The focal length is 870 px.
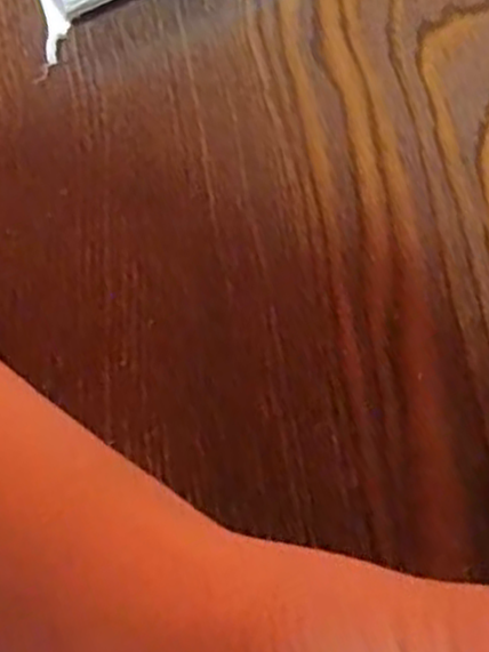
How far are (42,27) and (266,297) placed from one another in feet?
0.453

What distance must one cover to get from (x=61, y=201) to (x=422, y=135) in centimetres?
12.5

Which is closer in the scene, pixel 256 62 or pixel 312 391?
pixel 312 391

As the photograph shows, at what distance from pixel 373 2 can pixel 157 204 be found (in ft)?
0.387

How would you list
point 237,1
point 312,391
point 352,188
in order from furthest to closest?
point 237,1 > point 352,188 > point 312,391

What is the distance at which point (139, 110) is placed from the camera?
30.4cm

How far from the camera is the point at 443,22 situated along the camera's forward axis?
0.312 meters

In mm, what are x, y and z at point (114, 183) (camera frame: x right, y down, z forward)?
(-44, -48, 291)

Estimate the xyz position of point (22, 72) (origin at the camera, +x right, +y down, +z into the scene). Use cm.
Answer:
(-8.2, -9.4, 31.7)

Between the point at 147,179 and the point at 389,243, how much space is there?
0.083 meters

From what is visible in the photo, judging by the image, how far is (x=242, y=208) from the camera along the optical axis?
28.5 centimetres

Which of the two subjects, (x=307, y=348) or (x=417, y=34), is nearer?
(x=307, y=348)

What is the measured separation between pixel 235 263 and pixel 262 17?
0.107 m

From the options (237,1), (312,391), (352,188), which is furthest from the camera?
(237,1)

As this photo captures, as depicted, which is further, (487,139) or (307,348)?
(487,139)

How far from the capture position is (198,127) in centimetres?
29.9

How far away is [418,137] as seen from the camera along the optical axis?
29.1cm

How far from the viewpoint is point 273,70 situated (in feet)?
1.008

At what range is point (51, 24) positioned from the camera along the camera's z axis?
12.34 inches

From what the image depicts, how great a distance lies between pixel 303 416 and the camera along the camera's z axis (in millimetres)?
250

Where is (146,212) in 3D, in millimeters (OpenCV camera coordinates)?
(-32, -37, 285)

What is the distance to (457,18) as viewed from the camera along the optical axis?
0.312m

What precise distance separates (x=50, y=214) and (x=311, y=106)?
0.097m
